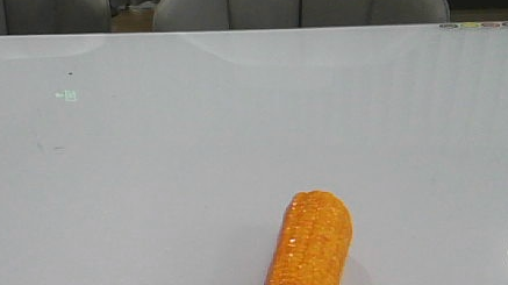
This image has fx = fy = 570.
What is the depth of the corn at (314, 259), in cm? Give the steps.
Physical size: about 4.3 cm
Edges: (276, 248), (344, 268)
Apparent size = sqrt((344 - 276)^2 + (268 - 248)^2) = 71 px
Distance from the camera = focal length * physical size / apparent size = 570 * 4.3 / 71 = 34.5 cm
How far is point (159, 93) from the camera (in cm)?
65.6
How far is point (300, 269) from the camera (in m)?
0.319
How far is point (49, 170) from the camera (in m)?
0.519
